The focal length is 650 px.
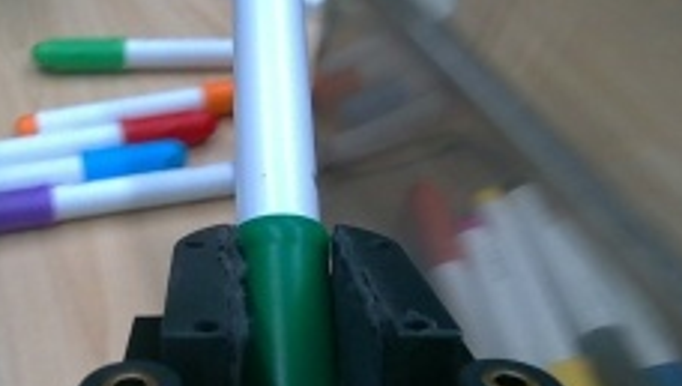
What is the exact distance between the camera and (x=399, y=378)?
7.7 cm

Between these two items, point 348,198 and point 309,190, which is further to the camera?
point 348,198

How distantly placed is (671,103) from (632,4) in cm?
4.5

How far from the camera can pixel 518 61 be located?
0.343 m

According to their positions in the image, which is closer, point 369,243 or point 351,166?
point 369,243

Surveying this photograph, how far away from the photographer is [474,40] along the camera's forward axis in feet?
1.097

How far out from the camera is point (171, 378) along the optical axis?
68 millimetres

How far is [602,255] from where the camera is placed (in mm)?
157

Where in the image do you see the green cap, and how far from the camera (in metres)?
[285, 369], 0.089 metres

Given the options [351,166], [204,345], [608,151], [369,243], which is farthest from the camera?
[608,151]

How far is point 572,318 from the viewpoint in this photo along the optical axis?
0.178 m

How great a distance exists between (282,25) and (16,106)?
0.201 metres

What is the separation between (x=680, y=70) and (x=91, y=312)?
10.17 inches

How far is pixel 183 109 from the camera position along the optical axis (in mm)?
308

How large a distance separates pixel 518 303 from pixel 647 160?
0.506ft

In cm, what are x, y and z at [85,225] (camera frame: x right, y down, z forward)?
(-10.9, 1.4, 26.5)

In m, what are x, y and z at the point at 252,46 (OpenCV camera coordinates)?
(-0.021, -0.034, 0.152)

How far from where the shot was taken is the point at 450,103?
0.625ft
